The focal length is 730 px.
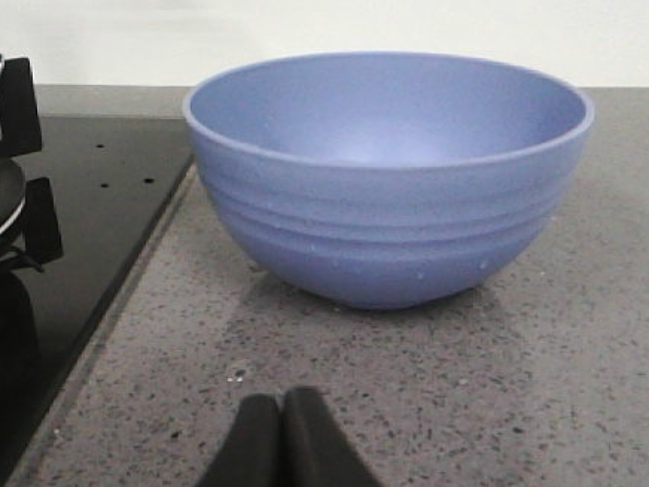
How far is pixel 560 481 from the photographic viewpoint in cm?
20.6

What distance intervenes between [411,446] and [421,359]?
4.3 cm

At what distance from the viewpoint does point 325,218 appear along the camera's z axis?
0.226 m

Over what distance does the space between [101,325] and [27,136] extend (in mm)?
162

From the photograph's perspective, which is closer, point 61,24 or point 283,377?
point 283,377

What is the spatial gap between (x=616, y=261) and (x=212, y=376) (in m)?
0.179

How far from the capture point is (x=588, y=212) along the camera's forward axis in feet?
1.188

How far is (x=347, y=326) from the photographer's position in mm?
271

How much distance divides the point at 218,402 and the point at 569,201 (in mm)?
223

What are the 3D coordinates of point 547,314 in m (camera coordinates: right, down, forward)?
(0.083, 0.027, 0.279)

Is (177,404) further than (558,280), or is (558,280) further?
(558,280)

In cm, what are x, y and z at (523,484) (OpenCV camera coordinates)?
(5.4, 6.6, 20.4)

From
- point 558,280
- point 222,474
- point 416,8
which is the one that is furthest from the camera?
point 416,8

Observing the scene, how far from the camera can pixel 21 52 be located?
0.572m

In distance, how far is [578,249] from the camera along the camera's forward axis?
32.5cm

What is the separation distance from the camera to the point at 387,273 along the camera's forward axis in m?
0.237

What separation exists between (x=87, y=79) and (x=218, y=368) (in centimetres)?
40.7

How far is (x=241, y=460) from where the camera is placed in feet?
0.292

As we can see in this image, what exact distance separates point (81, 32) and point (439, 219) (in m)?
0.439

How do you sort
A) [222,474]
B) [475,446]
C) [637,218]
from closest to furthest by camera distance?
1. [222,474]
2. [475,446]
3. [637,218]

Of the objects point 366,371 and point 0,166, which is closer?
point 366,371

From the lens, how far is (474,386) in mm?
241

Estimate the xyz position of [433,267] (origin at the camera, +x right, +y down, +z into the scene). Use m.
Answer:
(0.035, 0.008, 0.235)
